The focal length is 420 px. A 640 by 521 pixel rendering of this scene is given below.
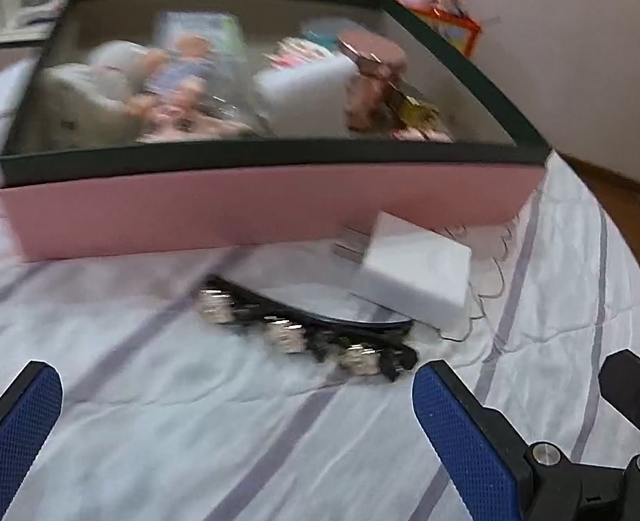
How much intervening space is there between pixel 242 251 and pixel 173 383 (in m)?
0.070

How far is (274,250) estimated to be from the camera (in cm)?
19.5

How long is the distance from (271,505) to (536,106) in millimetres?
1910

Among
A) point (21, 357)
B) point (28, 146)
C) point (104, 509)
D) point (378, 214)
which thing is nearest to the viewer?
point (104, 509)

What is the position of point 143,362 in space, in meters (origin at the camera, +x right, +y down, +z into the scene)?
(-0.064, 0.039, 0.145)

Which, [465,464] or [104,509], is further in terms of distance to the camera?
[104,509]

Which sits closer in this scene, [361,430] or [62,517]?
[62,517]

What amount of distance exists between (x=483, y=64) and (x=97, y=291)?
1.661m

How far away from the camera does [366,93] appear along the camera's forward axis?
248 millimetres

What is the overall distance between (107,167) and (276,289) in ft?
0.284

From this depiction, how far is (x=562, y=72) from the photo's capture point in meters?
1.461

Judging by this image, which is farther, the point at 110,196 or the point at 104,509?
the point at 110,196

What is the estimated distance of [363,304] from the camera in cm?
19.0

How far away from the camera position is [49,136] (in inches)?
7.12

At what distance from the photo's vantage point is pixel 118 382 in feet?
0.451

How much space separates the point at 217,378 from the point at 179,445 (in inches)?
1.17

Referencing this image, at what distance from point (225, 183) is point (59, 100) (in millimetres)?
103

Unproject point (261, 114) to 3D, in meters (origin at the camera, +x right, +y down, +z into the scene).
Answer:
(-0.028, -0.074, 0.203)

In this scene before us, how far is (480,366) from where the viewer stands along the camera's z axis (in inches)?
7.23

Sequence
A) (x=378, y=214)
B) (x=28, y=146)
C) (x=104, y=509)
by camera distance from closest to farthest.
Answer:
(x=104, y=509)
(x=28, y=146)
(x=378, y=214)

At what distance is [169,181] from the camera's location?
0.487 feet

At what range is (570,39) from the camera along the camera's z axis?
133.7cm

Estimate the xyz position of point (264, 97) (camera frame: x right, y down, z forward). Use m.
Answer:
(-0.026, -0.080, 0.198)
